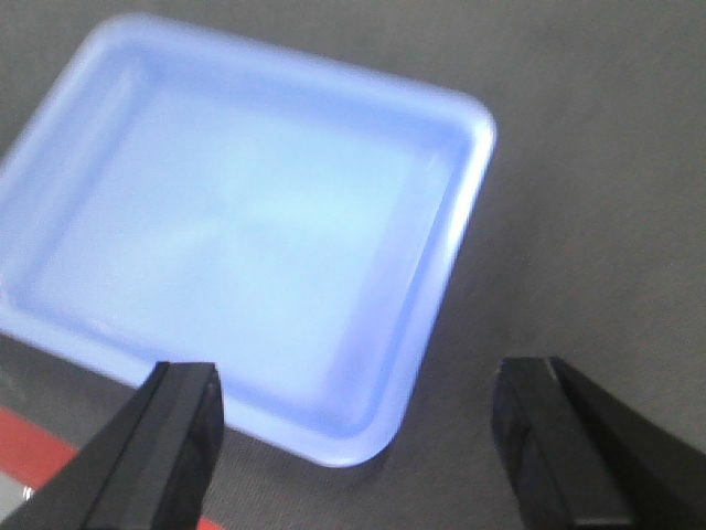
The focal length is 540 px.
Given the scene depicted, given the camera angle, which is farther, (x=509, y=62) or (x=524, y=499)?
(x=509, y=62)

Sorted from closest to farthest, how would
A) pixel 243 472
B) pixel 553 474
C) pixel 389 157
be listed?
pixel 553 474, pixel 243 472, pixel 389 157

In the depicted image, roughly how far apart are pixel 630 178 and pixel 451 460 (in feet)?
0.783

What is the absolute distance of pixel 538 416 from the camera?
9.3 cm

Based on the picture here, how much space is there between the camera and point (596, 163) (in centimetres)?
40.7

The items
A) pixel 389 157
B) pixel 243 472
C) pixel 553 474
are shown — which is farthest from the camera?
pixel 389 157

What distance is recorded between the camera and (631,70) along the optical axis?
17.25 inches

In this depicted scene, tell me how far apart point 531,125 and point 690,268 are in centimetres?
15.1

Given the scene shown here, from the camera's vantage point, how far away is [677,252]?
0.375 m

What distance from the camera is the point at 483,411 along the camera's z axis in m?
0.344

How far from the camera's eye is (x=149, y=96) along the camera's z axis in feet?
1.545

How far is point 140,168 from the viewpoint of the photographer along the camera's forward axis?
17.30 inches

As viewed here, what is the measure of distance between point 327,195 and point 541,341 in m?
0.181

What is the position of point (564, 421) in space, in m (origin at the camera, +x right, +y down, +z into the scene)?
(0.035, 0.029, 0.091)

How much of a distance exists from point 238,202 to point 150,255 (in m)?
0.074

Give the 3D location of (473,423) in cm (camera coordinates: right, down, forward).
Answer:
(7.5, 11.0, 34.1)

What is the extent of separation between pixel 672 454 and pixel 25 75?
56.7 cm

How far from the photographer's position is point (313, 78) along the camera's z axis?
16.65 inches

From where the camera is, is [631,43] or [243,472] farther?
[631,43]

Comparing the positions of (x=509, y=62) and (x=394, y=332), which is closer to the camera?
(x=394, y=332)

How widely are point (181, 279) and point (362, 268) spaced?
0.129 meters

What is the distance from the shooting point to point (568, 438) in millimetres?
87

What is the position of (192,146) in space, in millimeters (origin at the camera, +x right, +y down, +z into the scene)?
(-129, -81, 442)
